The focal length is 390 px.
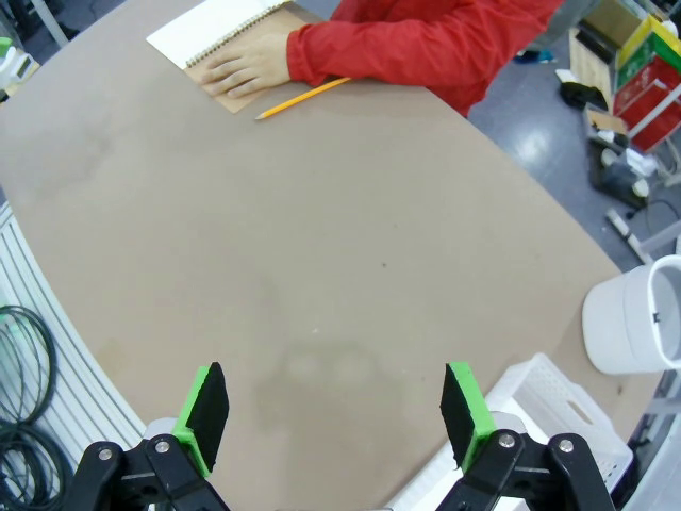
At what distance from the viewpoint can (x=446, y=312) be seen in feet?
1.473

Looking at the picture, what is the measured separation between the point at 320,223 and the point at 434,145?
0.198 m

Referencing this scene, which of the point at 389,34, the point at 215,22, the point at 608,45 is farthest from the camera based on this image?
the point at 608,45

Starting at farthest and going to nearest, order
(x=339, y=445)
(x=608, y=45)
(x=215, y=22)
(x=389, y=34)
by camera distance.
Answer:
(x=608, y=45) → (x=215, y=22) → (x=389, y=34) → (x=339, y=445)

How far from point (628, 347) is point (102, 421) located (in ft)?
2.499

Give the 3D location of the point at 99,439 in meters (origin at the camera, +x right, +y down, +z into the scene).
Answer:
(-0.401, 0.289, 0.505)

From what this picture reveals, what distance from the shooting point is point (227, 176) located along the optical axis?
479 mm

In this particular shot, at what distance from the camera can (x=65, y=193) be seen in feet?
1.516

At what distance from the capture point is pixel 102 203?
1.511 ft

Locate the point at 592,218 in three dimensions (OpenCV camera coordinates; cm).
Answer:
(116.2, -21.4, 151.4)

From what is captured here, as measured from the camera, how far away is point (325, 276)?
45.2cm

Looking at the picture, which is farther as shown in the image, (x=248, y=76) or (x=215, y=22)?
(x=215, y=22)

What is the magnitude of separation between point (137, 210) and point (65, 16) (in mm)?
2478

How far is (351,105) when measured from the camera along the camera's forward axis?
0.519 m

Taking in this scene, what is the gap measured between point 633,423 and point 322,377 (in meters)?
0.465

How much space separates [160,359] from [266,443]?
15.9 centimetres

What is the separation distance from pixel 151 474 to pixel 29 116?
29.06 inches

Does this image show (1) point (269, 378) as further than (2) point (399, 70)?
No

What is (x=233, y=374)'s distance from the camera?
0.416m

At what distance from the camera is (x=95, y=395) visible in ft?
1.708

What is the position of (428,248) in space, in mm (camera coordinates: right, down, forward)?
(108, -20, 469)

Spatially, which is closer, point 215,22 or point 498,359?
point 498,359

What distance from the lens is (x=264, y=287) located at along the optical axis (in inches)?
17.49
